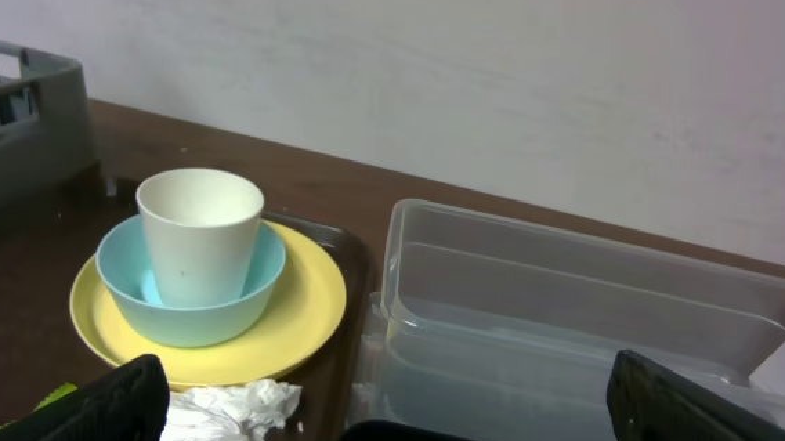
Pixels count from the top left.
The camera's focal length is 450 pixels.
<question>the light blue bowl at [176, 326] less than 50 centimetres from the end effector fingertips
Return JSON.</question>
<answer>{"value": true}</answer>
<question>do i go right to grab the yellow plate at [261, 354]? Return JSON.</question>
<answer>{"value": false}</answer>
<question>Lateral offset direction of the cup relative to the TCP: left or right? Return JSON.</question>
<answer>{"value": "left"}</answer>
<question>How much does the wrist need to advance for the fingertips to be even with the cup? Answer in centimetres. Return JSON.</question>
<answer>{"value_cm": 21.2}</answer>
